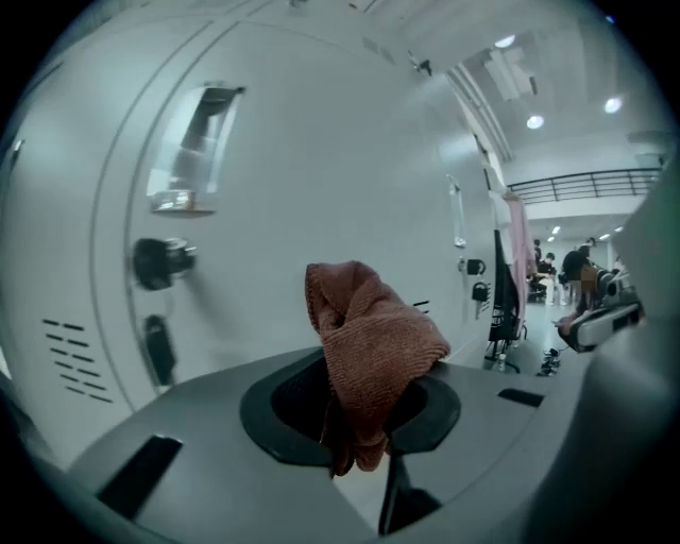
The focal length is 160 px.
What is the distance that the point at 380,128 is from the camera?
12.4 centimetres

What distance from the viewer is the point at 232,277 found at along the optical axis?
3.02 inches

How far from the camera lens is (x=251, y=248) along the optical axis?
3.19 inches

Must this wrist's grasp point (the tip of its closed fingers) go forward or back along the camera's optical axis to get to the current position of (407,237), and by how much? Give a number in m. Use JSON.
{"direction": "forward", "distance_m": 0.029}

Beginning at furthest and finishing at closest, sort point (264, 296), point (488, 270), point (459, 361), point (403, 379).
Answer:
point (488, 270)
point (459, 361)
point (264, 296)
point (403, 379)

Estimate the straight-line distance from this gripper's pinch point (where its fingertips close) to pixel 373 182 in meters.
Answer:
0.13

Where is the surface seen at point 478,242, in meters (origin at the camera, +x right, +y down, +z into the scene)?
(0.258, -0.053, 0.246)

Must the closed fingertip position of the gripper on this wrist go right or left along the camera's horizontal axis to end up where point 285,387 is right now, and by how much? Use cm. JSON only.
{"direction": "left", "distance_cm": 3.3}

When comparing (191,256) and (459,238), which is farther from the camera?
(459,238)

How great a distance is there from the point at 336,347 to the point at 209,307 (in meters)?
0.07

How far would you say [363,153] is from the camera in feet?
0.38

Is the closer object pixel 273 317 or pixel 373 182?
pixel 273 317

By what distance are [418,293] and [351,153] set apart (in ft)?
0.46

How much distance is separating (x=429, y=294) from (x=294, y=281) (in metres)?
0.14

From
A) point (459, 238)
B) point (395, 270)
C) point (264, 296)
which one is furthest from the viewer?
point (459, 238)

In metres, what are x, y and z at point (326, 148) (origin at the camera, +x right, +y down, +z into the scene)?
(-0.011, -0.089, 0.099)

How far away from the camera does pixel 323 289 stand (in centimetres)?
9.8

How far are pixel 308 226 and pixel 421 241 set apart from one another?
0.374 ft

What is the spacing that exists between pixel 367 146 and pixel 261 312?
0.15 m

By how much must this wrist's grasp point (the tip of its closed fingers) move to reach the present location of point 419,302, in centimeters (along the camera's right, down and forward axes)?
(7.0, -2.2, 4.1)

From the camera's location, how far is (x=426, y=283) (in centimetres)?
15.6

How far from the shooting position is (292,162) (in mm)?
89

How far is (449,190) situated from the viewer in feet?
0.61

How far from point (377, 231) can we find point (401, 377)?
0.327 ft

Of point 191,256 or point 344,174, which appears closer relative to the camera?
point 191,256

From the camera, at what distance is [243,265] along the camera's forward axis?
0.08 metres

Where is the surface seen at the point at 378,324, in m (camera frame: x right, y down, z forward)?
(0.018, 0.027, 0.076)
